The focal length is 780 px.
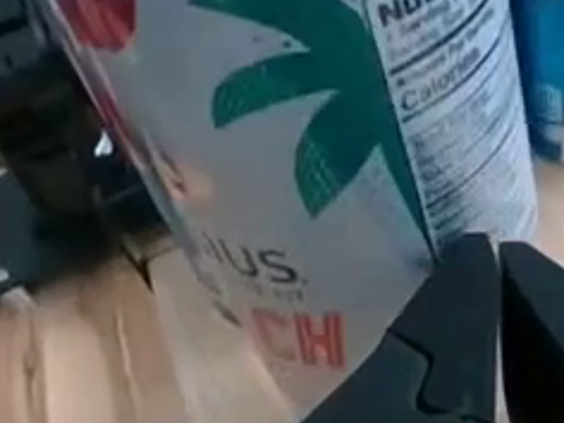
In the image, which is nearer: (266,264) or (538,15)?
(266,264)

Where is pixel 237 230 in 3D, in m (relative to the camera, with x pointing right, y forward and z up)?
(-0.006, 0.122, -0.003)

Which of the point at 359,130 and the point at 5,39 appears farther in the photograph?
the point at 5,39

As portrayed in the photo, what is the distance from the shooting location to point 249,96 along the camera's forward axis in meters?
0.104

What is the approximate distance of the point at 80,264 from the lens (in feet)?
1.671

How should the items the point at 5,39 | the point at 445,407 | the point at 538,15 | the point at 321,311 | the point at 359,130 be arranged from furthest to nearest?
the point at 5,39
the point at 538,15
the point at 321,311
the point at 359,130
the point at 445,407

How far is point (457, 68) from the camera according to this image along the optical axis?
0.109 metres

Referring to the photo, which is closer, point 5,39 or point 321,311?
point 321,311

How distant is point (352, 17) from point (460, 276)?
0.035m

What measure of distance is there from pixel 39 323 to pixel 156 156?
395 mm

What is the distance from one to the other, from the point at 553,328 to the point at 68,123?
404 mm

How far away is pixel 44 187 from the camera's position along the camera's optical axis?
0.482 m

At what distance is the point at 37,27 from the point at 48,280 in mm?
160

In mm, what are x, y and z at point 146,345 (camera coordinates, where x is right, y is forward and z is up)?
(-70, 450, -71)

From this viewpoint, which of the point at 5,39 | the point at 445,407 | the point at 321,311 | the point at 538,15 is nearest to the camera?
the point at 445,407

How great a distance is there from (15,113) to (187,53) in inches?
13.96

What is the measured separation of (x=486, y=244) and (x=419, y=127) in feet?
0.070

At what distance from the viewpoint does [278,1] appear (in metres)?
0.094

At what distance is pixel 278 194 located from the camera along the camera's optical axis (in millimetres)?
115

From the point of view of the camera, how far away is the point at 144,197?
0.495m

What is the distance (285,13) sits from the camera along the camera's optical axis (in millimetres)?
95

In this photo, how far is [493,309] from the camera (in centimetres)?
7.9

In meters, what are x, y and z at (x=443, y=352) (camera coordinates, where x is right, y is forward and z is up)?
(0.015, 0.071, -0.013)
